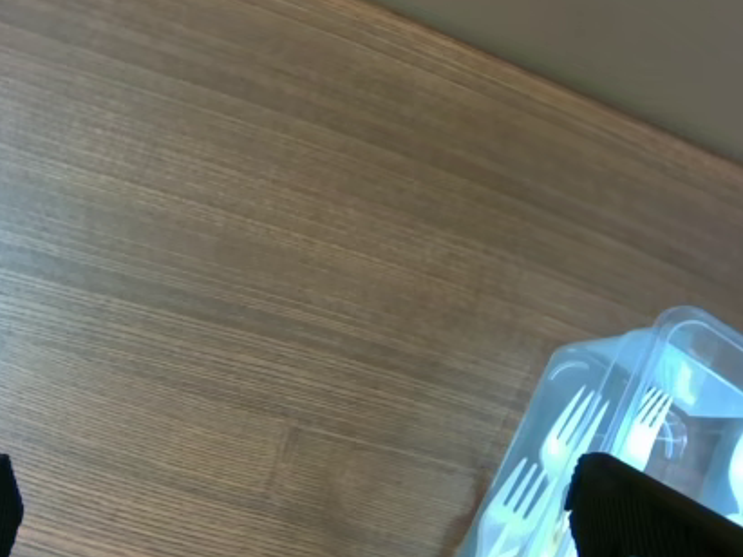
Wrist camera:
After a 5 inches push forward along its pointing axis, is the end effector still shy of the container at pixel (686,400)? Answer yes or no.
Yes

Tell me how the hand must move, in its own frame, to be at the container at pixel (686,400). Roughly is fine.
Right by 10 inches, down by 7 inches, forward by 9 inches

